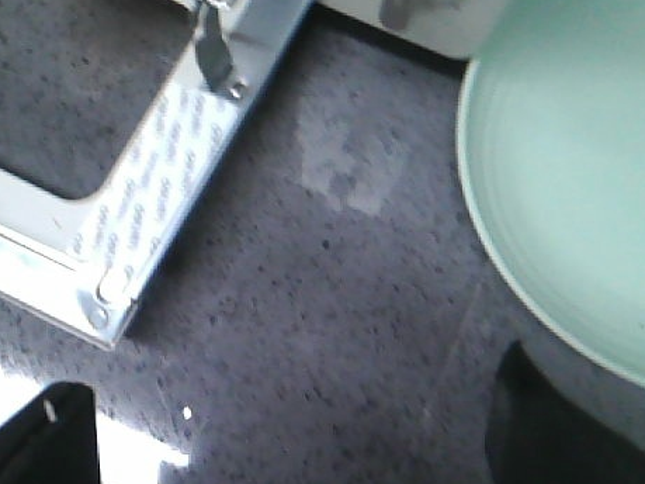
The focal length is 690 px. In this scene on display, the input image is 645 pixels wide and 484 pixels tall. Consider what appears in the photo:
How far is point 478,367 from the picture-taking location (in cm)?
27.4

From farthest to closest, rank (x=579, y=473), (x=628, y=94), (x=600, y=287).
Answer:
(x=628, y=94) → (x=600, y=287) → (x=579, y=473)

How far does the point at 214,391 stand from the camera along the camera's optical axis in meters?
0.264

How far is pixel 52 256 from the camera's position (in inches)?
9.32

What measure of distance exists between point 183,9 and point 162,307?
13.1 cm

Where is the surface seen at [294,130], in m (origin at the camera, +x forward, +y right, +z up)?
(0.292, -0.012, 0.047)

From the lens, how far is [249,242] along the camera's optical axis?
0.915 ft

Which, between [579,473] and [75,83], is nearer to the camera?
[579,473]

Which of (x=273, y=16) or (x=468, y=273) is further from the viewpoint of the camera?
(x=468, y=273)

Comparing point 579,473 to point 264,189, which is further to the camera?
point 264,189

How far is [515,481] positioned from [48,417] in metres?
0.069

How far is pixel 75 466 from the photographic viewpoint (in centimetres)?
10.3

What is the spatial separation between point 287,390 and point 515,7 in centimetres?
17.4

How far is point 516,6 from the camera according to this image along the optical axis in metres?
0.278

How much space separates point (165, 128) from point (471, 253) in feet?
0.429

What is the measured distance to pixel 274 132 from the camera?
291 mm

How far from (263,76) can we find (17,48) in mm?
117

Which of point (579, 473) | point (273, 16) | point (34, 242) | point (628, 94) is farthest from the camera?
point (628, 94)

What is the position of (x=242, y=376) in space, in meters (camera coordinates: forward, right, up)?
(0.266, -0.031, -0.052)

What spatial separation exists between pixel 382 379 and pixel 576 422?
17.7cm

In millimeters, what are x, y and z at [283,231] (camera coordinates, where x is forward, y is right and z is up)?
(281, -16, 4)

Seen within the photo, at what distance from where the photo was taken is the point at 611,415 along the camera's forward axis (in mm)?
273

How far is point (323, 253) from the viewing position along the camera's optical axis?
28.0cm
